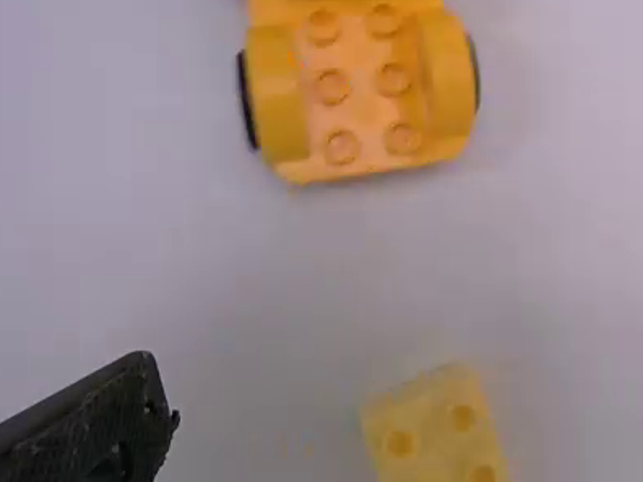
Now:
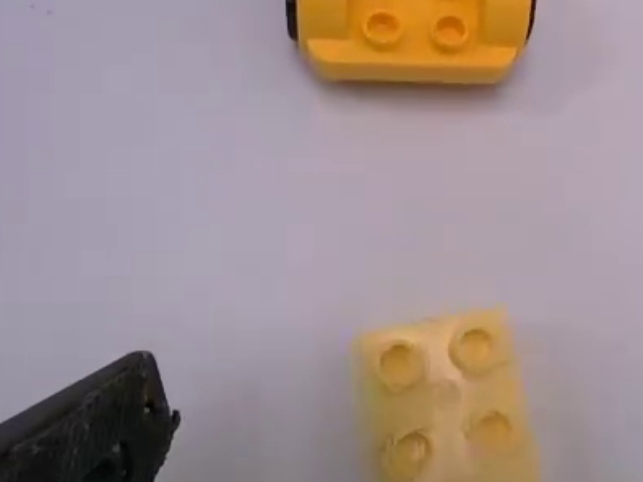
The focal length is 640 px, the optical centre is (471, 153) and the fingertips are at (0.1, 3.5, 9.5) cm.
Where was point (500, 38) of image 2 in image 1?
[451, 129]
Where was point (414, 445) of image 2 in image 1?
out of view
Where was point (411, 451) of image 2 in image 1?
out of view
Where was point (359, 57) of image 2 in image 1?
[322, 174]
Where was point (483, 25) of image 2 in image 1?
[433, 120]
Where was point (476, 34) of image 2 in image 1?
[428, 132]
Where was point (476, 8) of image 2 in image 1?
[425, 105]
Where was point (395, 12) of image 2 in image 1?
[349, 124]
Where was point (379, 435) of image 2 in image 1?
out of view
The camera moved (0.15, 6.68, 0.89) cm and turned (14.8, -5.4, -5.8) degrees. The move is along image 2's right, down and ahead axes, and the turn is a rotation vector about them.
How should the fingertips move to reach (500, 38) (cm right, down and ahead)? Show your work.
Same point in image 1: (451, 129)
Lens distortion: small
Corrected for the turn = (451, 129) rotated by (-14.8, 5.4, 5.8) degrees = (506, 298)
Parallax in y = 298 - 38 = 260 px
Pixels from centre = 298 - 153 = 145 px
Depth = (focal length · move down - pixels from centre · move ahead) / parallax = (640 · 6.68 - 145 · 0.89) / 260 = (4275.2 - 129.05) / 260 = 4146.15 / 260 = 15.9 cm
Right of the camera = (x - centre x) · depth / focal length = (500 - 471) · 15.9 / 640 = 0.7 cm
Down from the camera = (y - centre y) · depth / focal length = (38 - 153) · 15.9 / 640 = -2.9 cm
Offset = (right, down, depth) - fingertips = (0.7, -2.9, 15.9) - (0.1, 3.5, 9.5) = (0.6, -6.4, 6.4) cm
If I closed now, would that point be between the fingertips? no
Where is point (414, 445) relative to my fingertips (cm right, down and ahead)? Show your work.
Same point in image 1: out of view, so can't triangulate
Depth ≈ 12.4 cm
Right of the camera = (x - centre x) · depth / focal length = (414 - 471) · 12.4 / 640 = -1.1 cm
Down from the camera = (y - centre y) · depth / focal length = (445 - 153) · 12.4 / 640 = 5.7 cm
Offset = (right, down, depth) - fingertips = (-1.1, 5.7, 12.4) - (0.1, 3.5, 9.5) = (-1.2, 2.2, 2.9) cm
If I closed now, would that point be between the fingertips? no
